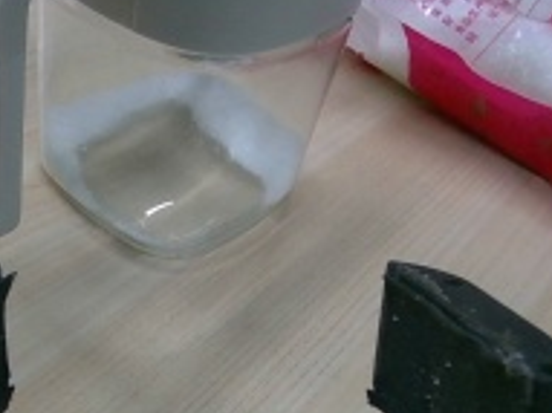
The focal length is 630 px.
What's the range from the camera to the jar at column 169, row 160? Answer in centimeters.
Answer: 16 cm
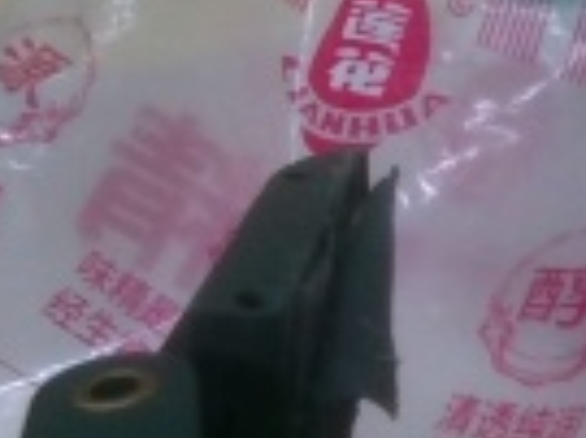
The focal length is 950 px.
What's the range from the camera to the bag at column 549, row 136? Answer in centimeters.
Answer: 12 cm
